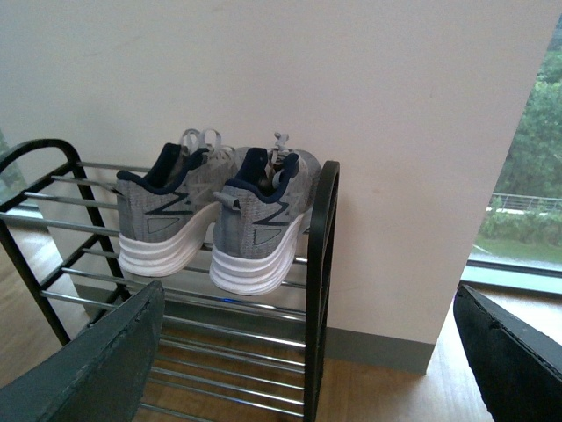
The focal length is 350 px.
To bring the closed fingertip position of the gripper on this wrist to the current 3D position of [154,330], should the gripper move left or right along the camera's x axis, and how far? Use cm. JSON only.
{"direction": "left", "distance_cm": 4.1}

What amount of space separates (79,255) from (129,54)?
0.361 meters

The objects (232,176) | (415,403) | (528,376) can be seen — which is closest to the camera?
(528,376)

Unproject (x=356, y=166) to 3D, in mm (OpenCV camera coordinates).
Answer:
(116, -75, 542)

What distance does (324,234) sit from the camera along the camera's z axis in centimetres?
31.4

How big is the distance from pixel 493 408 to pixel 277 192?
27.0cm

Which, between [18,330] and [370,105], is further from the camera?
[18,330]

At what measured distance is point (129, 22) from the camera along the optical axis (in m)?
0.505

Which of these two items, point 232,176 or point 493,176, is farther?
point 493,176

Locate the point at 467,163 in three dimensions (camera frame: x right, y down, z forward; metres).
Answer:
(0.273, -0.076, 0.509)

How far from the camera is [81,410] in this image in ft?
0.212

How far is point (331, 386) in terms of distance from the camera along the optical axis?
799 mm

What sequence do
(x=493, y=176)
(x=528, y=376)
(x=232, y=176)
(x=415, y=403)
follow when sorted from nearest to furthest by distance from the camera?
(x=528, y=376), (x=232, y=176), (x=493, y=176), (x=415, y=403)

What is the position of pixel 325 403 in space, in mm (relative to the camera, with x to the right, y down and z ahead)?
(98, 419, 771)

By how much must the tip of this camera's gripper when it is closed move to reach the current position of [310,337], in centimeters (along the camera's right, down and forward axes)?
(2.3, 10.7, 27.2)

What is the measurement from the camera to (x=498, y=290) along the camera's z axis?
3.319 ft

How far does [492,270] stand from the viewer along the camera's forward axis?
1.022m

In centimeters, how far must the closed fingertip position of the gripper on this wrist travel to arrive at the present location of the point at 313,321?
27.0

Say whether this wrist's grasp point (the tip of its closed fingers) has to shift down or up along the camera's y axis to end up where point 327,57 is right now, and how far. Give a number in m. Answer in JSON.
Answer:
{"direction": "up", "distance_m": 0.236}

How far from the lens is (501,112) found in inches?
18.35

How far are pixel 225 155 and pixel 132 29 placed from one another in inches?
10.33

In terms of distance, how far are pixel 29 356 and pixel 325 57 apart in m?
1.023

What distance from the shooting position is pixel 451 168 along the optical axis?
0.517 meters

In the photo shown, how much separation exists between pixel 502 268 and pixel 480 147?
672 mm

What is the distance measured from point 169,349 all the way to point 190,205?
64.8 cm

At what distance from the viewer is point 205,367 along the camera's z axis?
32.43 inches
